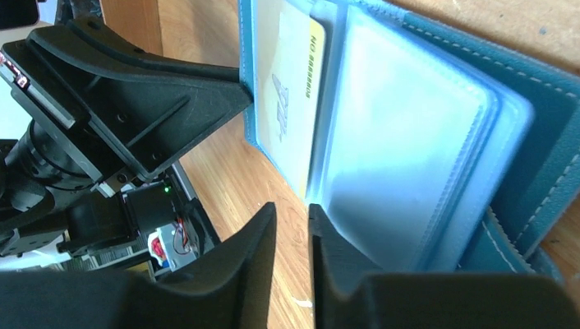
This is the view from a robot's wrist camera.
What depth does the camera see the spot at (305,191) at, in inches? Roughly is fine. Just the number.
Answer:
7
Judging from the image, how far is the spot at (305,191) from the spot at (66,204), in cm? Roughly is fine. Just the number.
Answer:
21
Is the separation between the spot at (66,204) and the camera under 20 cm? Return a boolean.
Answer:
false
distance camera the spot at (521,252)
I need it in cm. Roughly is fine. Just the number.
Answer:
8
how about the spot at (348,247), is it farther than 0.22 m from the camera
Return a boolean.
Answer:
false
